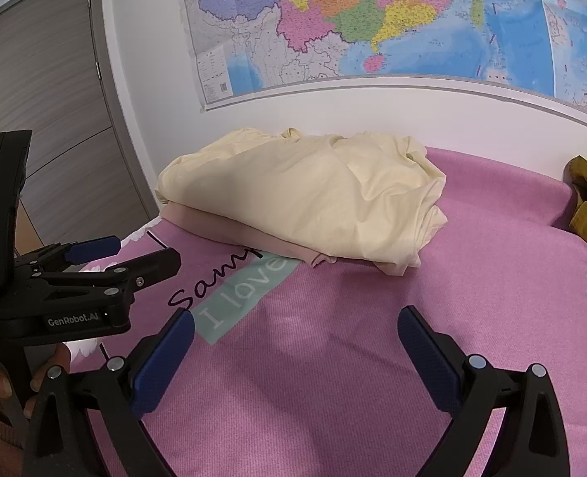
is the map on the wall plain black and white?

No, it's multicoloured.

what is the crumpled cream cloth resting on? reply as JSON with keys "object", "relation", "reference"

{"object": "crumpled cream cloth", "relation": "on", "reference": "pink bed cover"}

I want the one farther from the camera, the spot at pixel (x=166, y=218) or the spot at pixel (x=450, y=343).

the spot at pixel (x=166, y=218)

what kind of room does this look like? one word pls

Bedroom

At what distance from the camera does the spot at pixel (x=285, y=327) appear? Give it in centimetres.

approximately 19.0 cm

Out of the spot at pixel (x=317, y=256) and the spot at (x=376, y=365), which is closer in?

the spot at (x=376, y=365)

